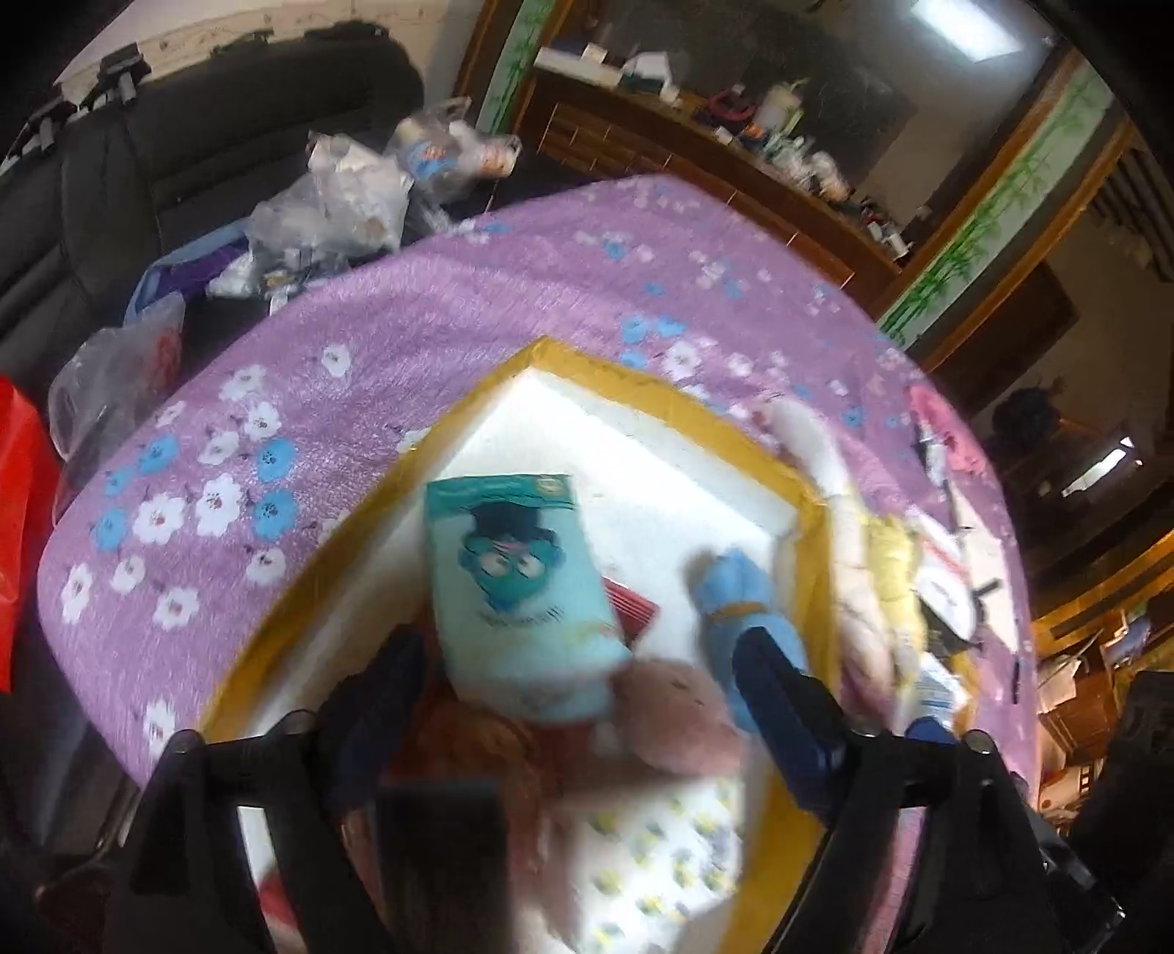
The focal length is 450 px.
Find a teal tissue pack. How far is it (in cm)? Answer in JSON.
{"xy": [532, 643], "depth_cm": 12.6}
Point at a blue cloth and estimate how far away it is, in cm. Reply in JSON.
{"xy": [731, 581], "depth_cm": 19.5}
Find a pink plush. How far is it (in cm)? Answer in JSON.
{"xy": [674, 720], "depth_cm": 14.1}
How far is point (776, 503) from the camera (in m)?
0.24
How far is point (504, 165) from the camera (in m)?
0.84
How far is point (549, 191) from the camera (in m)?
0.95
